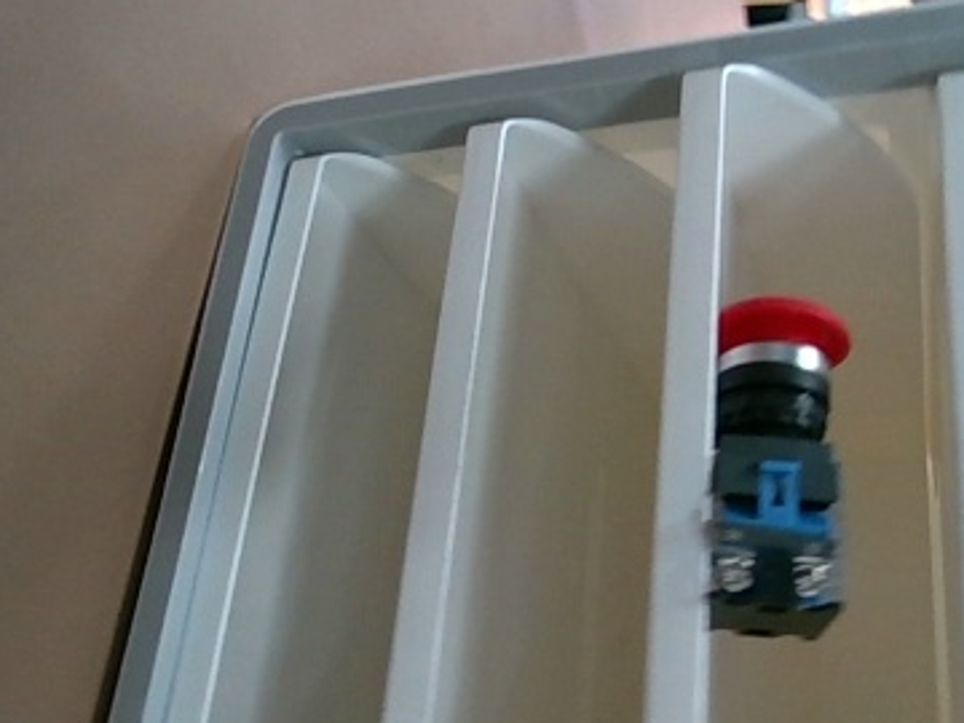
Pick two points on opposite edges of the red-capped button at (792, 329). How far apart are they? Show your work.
True size ≈ 3.2 cm
Edge pixels: (718, 320), (849, 336)
Apparent size = sqrt((849 - 718)^2 + (336 - 320)^2) = 132 px
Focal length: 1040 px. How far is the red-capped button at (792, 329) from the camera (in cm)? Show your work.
Depth = focal length * true size / apparent size = 1040 * 3.2 / 132 = 25.2 cm
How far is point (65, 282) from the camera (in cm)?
26.5
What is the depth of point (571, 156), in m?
0.32
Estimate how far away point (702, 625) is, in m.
0.22
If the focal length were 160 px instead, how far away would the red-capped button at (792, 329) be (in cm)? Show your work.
Depth = focal length * true size / apparent size = 160 * 3.2 / 132 = 3.9 cm
